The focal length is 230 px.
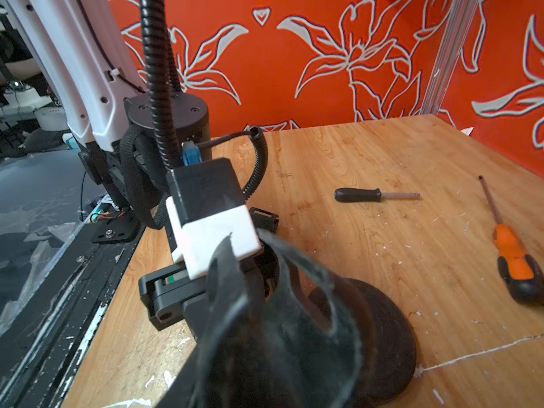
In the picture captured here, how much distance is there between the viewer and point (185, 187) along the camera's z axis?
98 millimetres

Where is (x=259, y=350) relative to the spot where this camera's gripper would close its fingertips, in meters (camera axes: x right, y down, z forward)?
(-0.001, -0.011, -0.033)

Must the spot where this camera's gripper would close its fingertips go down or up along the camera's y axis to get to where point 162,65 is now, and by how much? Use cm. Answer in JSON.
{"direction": "up", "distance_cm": 10.7}

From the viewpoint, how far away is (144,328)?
0.878 feet

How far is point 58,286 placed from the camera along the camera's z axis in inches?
12.45

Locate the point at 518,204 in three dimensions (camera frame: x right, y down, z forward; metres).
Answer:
(0.397, 0.001, 0.384)

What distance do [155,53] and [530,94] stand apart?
2.226 ft

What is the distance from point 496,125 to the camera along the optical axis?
53.1 centimetres

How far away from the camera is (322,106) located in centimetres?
68.8

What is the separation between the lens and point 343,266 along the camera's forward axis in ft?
1.037

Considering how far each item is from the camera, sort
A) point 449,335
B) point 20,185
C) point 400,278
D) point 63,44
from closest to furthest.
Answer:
point 63,44
point 449,335
point 400,278
point 20,185

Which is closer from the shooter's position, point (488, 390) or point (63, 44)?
point (63, 44)

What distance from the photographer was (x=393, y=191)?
42.9 cm

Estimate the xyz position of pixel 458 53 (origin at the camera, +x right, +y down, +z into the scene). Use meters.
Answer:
(0.483, -0.366, 0.603)

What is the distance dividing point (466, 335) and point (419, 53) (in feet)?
2.181

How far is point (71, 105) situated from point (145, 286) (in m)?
0.281

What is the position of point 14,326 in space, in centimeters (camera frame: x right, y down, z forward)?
(-32.3, 14.3, 27.6)

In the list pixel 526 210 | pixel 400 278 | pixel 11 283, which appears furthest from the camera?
pixel 526 210

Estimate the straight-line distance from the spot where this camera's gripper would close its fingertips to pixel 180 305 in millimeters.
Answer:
78

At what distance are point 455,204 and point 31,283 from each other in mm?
671

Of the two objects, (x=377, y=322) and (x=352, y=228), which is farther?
(x=352, y=228)

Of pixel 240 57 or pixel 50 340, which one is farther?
pixel 240 57

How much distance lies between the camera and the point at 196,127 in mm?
166

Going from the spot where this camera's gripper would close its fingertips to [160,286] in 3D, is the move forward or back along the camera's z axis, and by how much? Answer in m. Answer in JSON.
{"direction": "forward", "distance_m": 0.053}

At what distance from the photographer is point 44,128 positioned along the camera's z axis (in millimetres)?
727

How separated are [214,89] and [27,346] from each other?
60.2 cm

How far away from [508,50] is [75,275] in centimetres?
89.7
